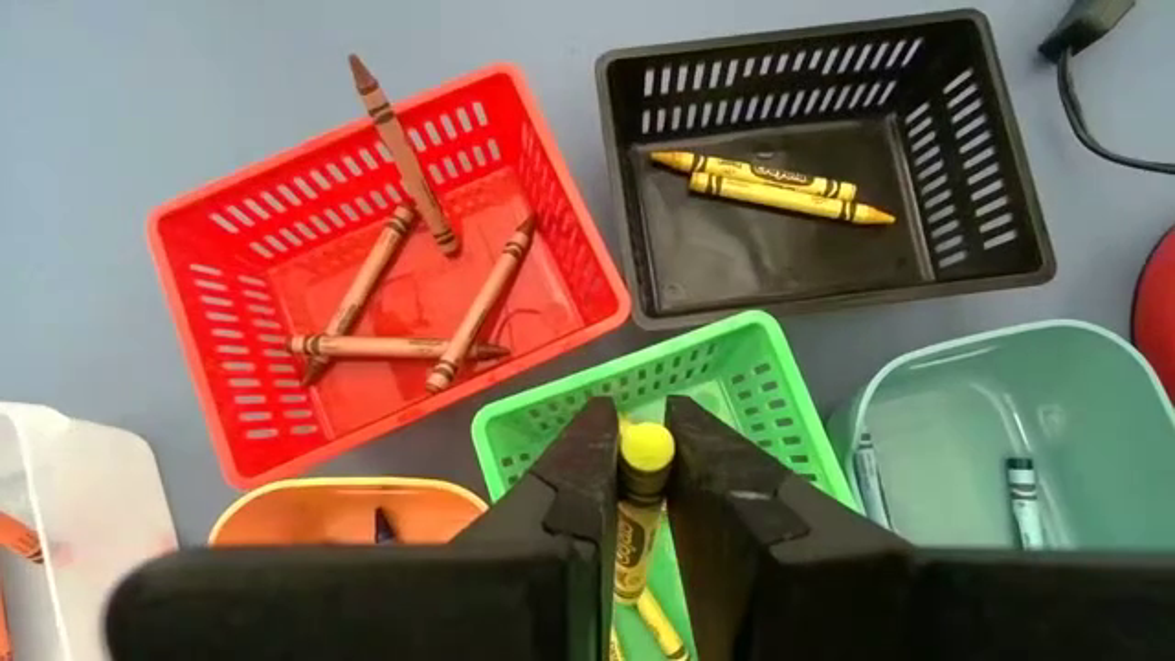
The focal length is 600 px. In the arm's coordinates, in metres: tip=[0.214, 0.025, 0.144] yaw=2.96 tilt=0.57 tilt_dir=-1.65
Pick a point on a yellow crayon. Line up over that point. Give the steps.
Yellow crayon: at (641, 505)
Going straight down, the gripper lands at: (630, 442)
Offset right in the image ≈ 0.000 m
Offset up in the image ≈ -0.012 m
Image right, in the arm's axes = (cos(yaw), sin(yaw)) = (cos(2.96), sin(2.96)) = (-0.984, 0.181)
Image up, in the arm's axes = (-sin(yaw), cos(yaw)) = (-0.181, -0.984)
Move = offset right · image right + offset up · image up = 0.000 · (-0.984, 0.181) + (-0.012) · (-0.181, -0.984) = (0.002, 0.012) m
Target = tip + move = (0.214, 0.025) + (0.002, 0.012) = (0.216, 0.037) m
Length of the move = √(0.002² + 0.012²) = 0.012 m
Lined up before the move (within 0.02 m)? 0.012 < 0.02, so yes
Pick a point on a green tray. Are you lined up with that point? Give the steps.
Green tray: at (549, 414)
Going straight down, the gripper lands at: (630, 442)
Offset right in the image ≈ -0.030 m
Offset up in the image ≈ 0.010 m
Image right, in the arm's axes = (cos(yaw), sin(yaw)) = (cos(2.96), sin(2.96)) = (-0.984, 0.181)
Image up, in the arm's axes = (-sin(yaw), cos(yaw)) = (-0.181, -0.984)
Move = offset right · image right + offset up · image up = -0.030 · (-0.984, 0.181) + 0.010 · (-0.181, -0.984) = (0.028, -0.015) m
Target = tip + move = (0.214, 0.025) + (0.028, -0.015) = (0.242, 0.010) m
Length of the move = √(0.028² + (-0.015)²) = 0.032 m
Lined up (within 0.02 m)? 0.032 ≥ 0.02, so no
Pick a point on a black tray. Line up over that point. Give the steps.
Black tray: at (1003, 202)
Going straight down, the gripper lands at: (630, 442)
Offset right in the image ≈ 0.144 m
Offset up in the image ≈ 0.090 m
Image right, in the arm's axes = (cos(yaw), sin(yaw)) = (cos(2.96), sin(2.96)) = (-0.984, 0.181)
Image up, in the arm's axes = (-sin(yaw), cos(yaw)) = (-0.181, -0.984)
Move = offset right · image right + offset up · image up = 0.144 · (-0.984, 0.181) + 0.090 · (-0.181, -0.984) = (-0.158, -0.062) m
Target = tip + move = (0.214, 0.025) + (-0.158, -0.062) = (0.056, -0.037) m
Length of the move = √((-0.158)² + (-0.062)²) = 0.170 m
Lined up before the move (within 0.02 m)? 0.170 ≥ 0.02, so no
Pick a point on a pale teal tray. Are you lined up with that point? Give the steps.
Pale teal tray: at (1102, 397)
Going straight down, the gripper lands at: (630, 442)
Offset right in the image ≈ 0.170 m
Offset up in the image ≈ 0.015 m
Image right, in the arm's axes = (cos(yaw), sin(yaw)) = (cos(2.96), sin(2.96)) = (-0.984, 0.181)
Image up, in the arm's axes = (-sin(yaw), cos(yaw)) = (-0.181, -0.984)
Move = offset right · image right + offset up · image up = 0.170 · (-0.984, 0.181) + 0.015 · (-0.181, -0.984) = (-0.170, 0.016) m
Target = tip + move = (0.214, 0.025) + (-0.170, 0.016) = (0.044, 0.041) m
Length of the move = √((-0.170)² + 0.016²) = 0.171 m
Lined up (within 0.02 m)? 0.171 ≥ 0.02, so no
